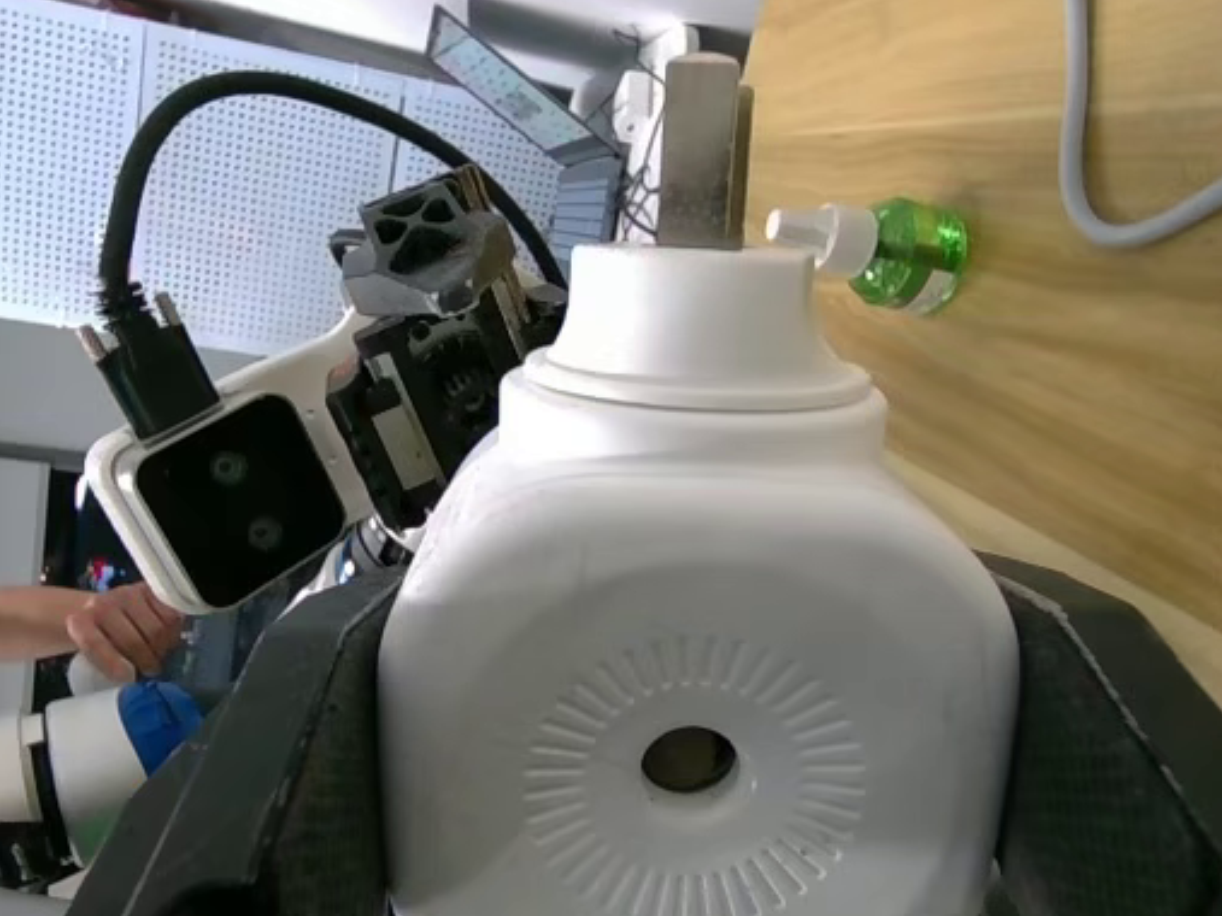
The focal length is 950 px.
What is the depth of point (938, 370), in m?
0.384
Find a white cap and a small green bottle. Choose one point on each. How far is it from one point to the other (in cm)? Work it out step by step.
White cap: at (839, 235), depth ≈ 36.7 cm
Small green bottle: at (897, 249), depth ≈ 37.3 cm
Offset across the image ≈ 2.5 cm
Depth offset = 37.3 - 36.7 = 0.6 cm
Distance = √(offset across the image² + depth offset²) = √(2.5² + 0.6²) = 2.6 cm
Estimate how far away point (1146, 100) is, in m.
0.300
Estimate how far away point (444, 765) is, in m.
0.081
